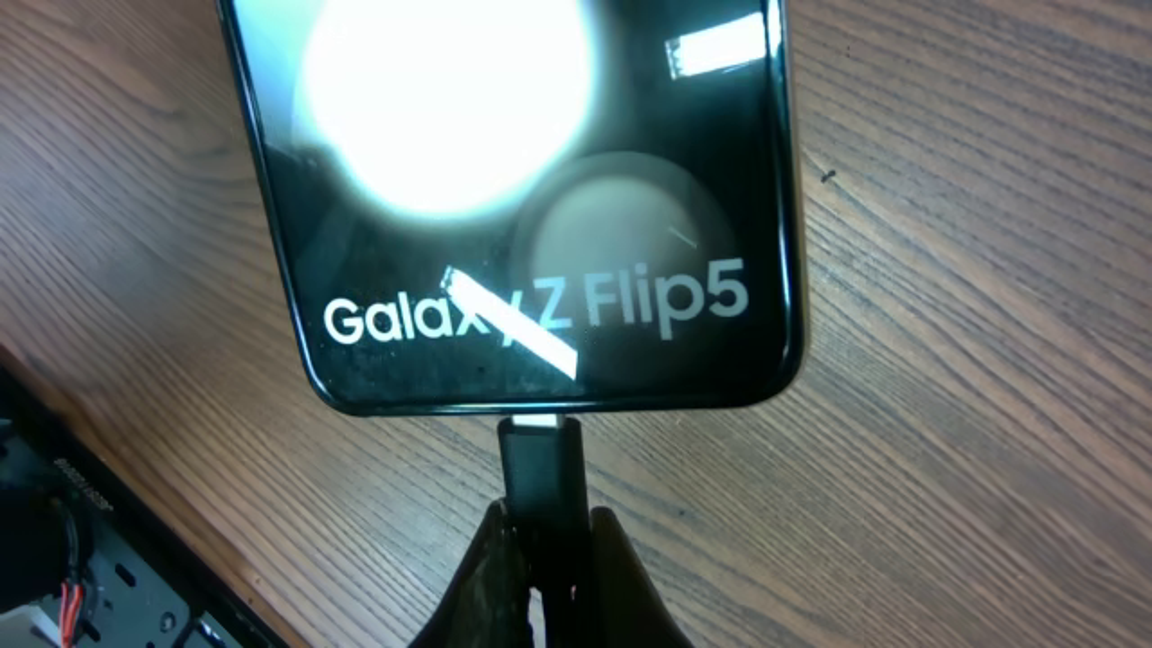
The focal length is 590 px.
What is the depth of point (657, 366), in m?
0.071
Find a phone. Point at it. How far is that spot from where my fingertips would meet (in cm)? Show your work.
Where the fingertips would meet: at (569, 536), depth ≈ 9.5 cm
Phone: at (526, 152), depth ≈ 6.9 cm
Ahead = object depth − fingertip depth = 6.9 − 9.5 = -2.6 cm
Right of the fingertips ≈ -0.5 cm
Down from the fingertips ≈ -5.5 cm
Distance = √(ahead² + right² + down²) = √((-2.6)² + (-0.5)² + (-5.5)²) = 6.1 cm
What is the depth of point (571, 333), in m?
0.073
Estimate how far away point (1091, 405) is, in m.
0.235
